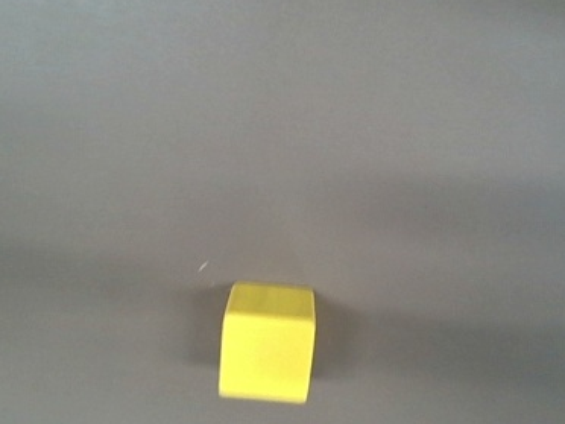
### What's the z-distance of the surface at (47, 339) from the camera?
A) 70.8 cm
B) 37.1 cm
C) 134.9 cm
B)

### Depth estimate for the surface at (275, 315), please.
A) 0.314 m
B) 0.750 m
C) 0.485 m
A)

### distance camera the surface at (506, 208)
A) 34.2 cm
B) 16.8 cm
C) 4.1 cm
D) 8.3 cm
A)

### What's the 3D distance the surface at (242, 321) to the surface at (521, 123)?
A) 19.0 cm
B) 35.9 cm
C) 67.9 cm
A)

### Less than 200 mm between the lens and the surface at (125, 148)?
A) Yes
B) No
B)

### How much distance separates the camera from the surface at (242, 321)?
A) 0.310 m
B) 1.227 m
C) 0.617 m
A)

